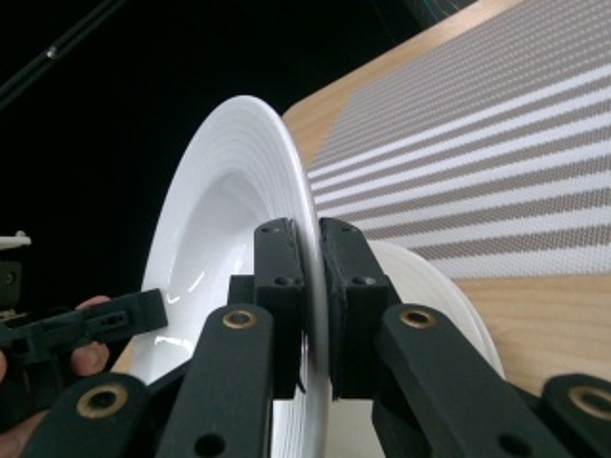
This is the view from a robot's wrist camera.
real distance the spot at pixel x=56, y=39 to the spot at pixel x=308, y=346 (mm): 1265
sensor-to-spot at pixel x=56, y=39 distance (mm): 1032
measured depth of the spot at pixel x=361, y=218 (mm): 327
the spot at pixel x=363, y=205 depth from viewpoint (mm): 338
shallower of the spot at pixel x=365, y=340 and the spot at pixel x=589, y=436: spot at pixel x=589, y=436
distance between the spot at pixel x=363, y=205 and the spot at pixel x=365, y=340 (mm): 266
